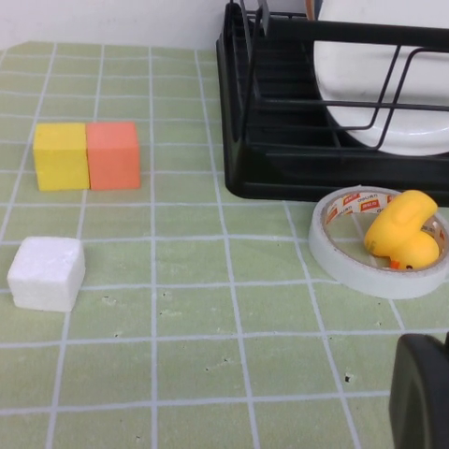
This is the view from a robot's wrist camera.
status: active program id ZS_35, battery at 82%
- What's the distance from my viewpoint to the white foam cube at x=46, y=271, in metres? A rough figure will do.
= 0.33
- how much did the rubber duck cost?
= can't tell from the photo
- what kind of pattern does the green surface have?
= it has a grid of pale lines that split it into squares.
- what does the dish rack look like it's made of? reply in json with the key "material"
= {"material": "black metal wire and plastic"}
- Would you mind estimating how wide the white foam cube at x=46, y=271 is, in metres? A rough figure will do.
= 0.04
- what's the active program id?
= it's ZS_35
